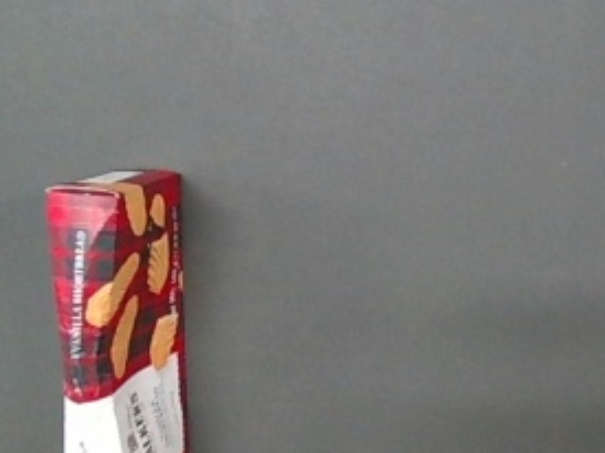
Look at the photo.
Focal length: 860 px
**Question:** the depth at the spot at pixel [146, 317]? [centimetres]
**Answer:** ~50.9cm.

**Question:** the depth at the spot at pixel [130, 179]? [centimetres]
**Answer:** ~51.0cm.

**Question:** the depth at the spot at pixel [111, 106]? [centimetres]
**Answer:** ~55.0cm.

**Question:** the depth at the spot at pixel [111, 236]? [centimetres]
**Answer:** ~46.4cm.

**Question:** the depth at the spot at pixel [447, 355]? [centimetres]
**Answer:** ~54.9cm.

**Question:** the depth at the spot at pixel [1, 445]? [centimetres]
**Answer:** ~59.5cm.

